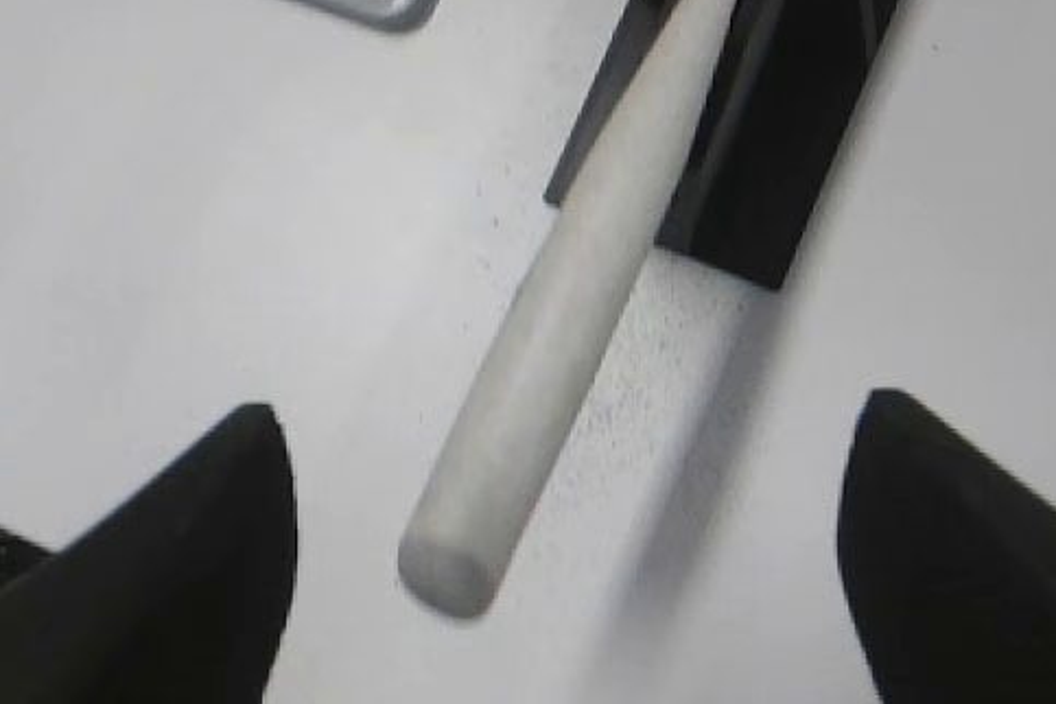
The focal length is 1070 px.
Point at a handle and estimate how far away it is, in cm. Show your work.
Location: (541, 366)
Endpoints: (532, 267), (622, 308)
Apparent size = √((622 - 532)² + (308 - 267)²) = 99 px
Real size ≈ 1.7 cm
Distance from the camera = focal length × real size / apparent size = 1070 × 1.7 / 99 = 18.4 cm
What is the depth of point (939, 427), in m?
0.109
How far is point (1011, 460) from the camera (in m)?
0.315
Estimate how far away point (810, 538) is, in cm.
31.6
